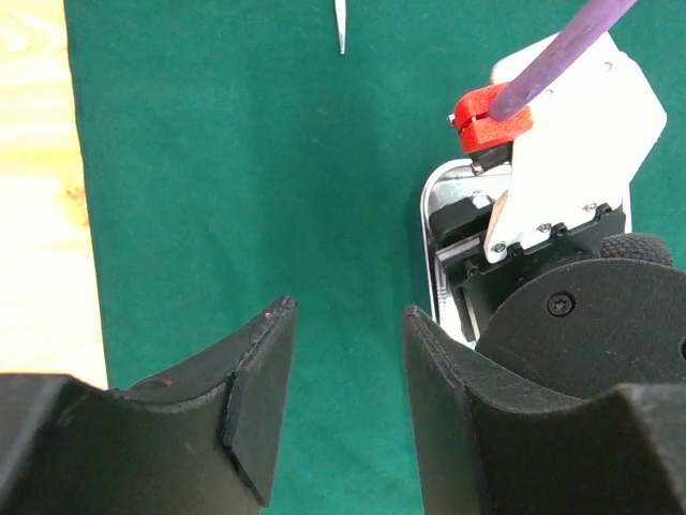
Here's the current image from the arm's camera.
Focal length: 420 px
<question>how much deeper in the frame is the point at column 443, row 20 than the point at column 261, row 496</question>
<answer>About 7.9 inches.</answer>
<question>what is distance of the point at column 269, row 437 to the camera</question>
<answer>About 4.4 inches.</answer>
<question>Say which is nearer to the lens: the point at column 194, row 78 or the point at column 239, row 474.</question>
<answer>The point at column 239, row 474.</answer>
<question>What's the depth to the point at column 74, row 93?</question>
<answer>About 9.7 inches.</answer>
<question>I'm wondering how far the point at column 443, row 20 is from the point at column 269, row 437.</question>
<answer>About 12.1 inches.</answer>
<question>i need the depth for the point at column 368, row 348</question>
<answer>About 11.7 inches.</answer>
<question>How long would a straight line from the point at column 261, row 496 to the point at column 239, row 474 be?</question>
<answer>About 1.0 inches.</answer>
